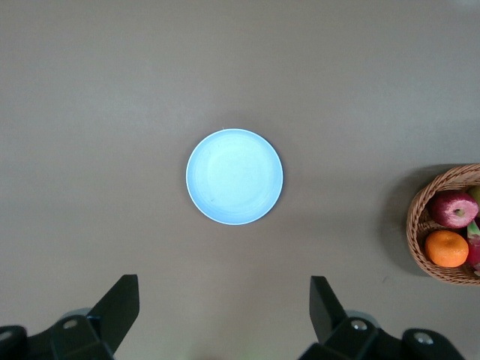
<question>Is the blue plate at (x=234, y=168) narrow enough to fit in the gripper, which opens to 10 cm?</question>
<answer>No.</answer>
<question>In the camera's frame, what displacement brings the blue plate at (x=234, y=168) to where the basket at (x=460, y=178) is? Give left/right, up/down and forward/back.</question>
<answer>Right by 44.9 cm / down by 2.1 cm / back by 4.2 cm.</answer>
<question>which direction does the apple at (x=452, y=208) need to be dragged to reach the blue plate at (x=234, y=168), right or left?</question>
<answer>Left.</answer>
